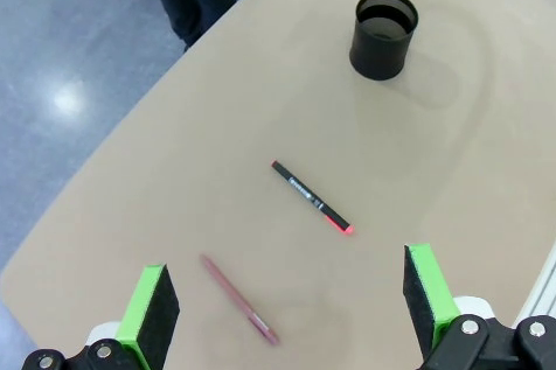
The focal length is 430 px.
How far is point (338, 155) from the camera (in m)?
0.557
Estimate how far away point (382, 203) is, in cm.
52.9
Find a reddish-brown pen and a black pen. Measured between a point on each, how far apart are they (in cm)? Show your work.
Reddish-brown pen: pixel (241, 299), depth ≈ 49.0 cm
Black pen: pixel (312, 197), depth ≈ 52.9 cm
Difference across the image ≈ 14.9 cm
Depth difference = 52.9 - 49.0 = 3.9 cm
Total distance = sqrt(difference across the image^2 + depth difference^2) = sqrt(14.9^2 + 3.9^2) = 15.4 cm
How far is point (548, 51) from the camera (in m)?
0.600
